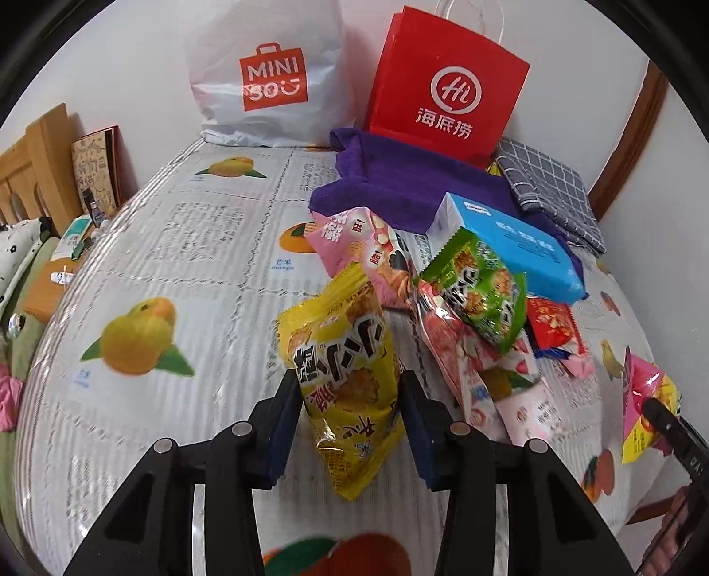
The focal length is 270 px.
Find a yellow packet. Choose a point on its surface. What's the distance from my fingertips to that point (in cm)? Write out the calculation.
Where the fingertips would meet: pixel (348, 378), depth: about 13.1 cm
Yellow packet: pixel (336, 339), depth: about 8.9 cm
Ahead = object depth - fingertip depth = 8.9 - 13.1 = -4.2 cm
Right of the fingertips: about -0.4 cm
Down from the fingertips: about -2.4 cm
Straight-line distance = sqrt(ahead^2 + right^2 + down^2) = sqrt((-4.2)^2 + (-0.4)^2 + (-2.4)^2) = 4.9 cm
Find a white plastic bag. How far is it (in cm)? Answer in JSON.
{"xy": [279, 104], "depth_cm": 28.6}
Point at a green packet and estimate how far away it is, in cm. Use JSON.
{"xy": [488, 297], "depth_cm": 15.7}
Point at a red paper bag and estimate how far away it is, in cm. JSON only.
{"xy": [446, 88], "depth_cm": 29.3}
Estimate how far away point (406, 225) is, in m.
0.26
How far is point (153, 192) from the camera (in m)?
0.23
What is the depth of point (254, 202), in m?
0.24
